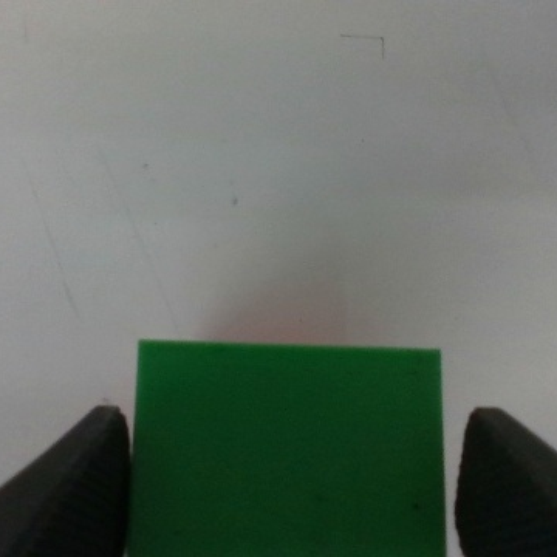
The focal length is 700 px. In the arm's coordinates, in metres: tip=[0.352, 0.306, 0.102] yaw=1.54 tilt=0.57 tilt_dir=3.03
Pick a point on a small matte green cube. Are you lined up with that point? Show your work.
Small matte green cube: pixel (290, 432)
Spot straight below the gripper: (293, 463)
Offset right in the picture ≈ -0.001 m
Offset up in the picture ≈ 0.005 m
Picture right, in the arm's axes = (cos(yaw), sin(yaw)) = (cos(1.54), sin(1.54)) = (0.031, 1.000)
Picture up, in the arm's axes = (-sin(yaw), cos(yaw)) = (-1.000, 0.031)
Move = offset right · picture right + offset up · picture up = -0.001 · (0.031, 1.000) + 0.005 · (-1.000, 0.031) = (-0.005, -0.001) m
Target = tip + move = (0.352, 0.306) + (-0.005, -0.001) = (0.347, 0.305) m
Length of the move = √((-0.005)² + (-0.001)²) = 0.005 m
Lined up (within 0.02 m)? 0.005 < 0.02, so yes
